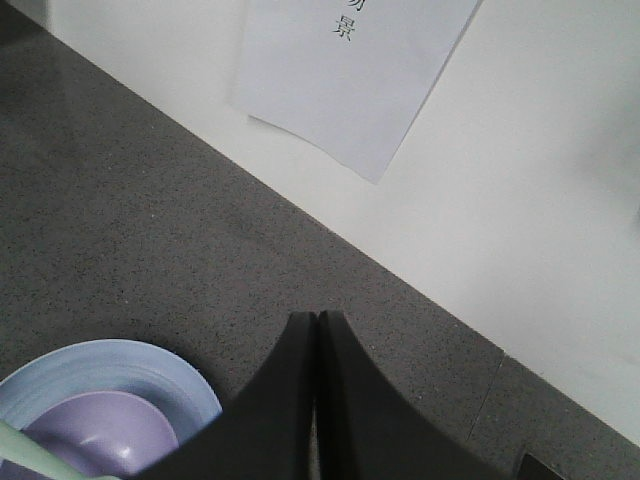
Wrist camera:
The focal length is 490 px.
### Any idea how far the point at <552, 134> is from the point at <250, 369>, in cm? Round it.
38 cm

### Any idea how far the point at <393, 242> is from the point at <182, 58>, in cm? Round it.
38 cm

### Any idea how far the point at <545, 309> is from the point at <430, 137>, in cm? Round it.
24 cm

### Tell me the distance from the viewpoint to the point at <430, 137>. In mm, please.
530 mm

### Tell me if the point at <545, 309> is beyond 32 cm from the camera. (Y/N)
Y

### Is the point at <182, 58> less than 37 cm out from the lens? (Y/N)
N

